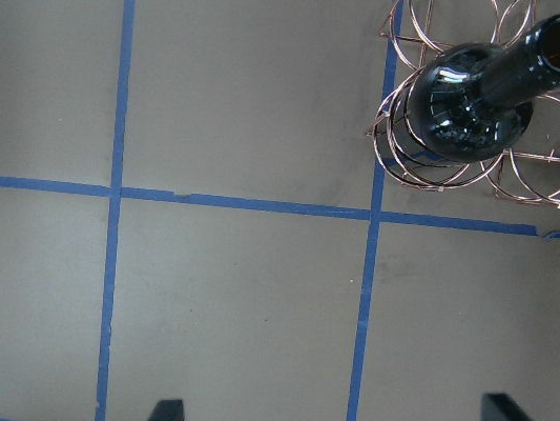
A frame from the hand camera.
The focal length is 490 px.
| nearer item, point [558, 51] vs point [368, 65] | point [558, 51] |
